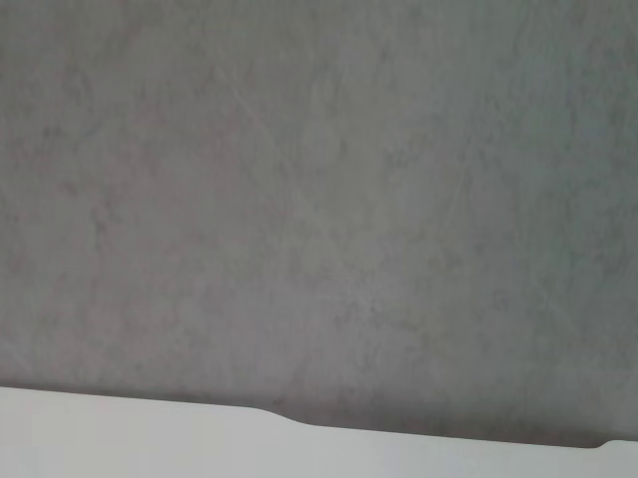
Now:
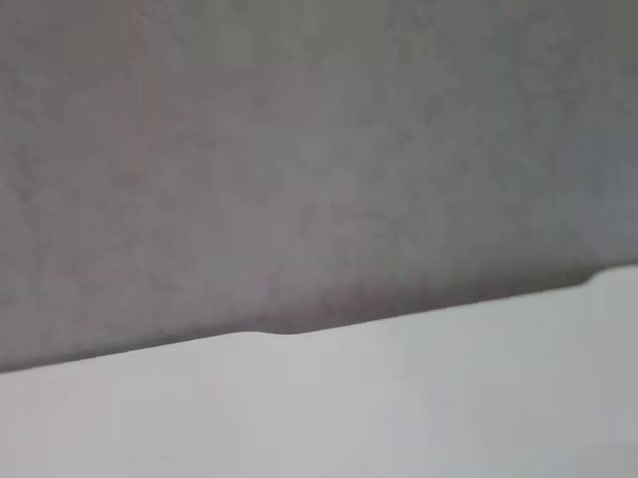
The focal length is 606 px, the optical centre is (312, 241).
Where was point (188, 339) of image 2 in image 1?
[206, 402]
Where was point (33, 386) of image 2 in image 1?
[51, 409]
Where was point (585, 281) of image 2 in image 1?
[597, 446]
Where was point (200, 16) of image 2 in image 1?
[304, 115]
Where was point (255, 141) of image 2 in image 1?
[320, 232]
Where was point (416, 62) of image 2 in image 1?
[480, 199]
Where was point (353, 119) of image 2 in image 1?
[412, 235]
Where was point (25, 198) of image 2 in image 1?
[104, 231]
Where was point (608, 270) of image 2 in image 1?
[620, 441]
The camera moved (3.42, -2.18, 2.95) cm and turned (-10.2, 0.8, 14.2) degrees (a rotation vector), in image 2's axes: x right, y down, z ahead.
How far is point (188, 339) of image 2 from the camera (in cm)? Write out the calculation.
In image 1: (206, 402)
Lens distortion: small
Corrected for the turn = (206, 402) rotated by (10.2, -0.8, -14.2) degrees = (229, 313)
Disparity in x = 229 − 188 = 41 px
Pixels from centre = 229 − 312 = -83 px
Depth = (focal length × move right − pixels from centre × move ahead) / disparity = (606 × 3.42 − (-83) × 2.95) / 41 = (2072.52 − (-244.85)) / 41 = 2317.37 / 41 = 56.5 cm
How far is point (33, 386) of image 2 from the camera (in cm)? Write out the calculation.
In image 1: (51, 409)
Lens distortion: small
Corrected for the turn = (51, 409) rotated by (10.2, -0.8, -14.2) degrees = (86, 356)
Disparity in x = 86 − 33 = 53 px
Pixels from centre = 86 − 312 = -226 px
Depth = (focal length × move right − pixels from centre × move ahead) / disparity = (606 × 3.42 − (-226) × 2.95) / 53 = (2072.52 − (-666.7)) / 53 = 2739.22 / 53 = 51.7 cm
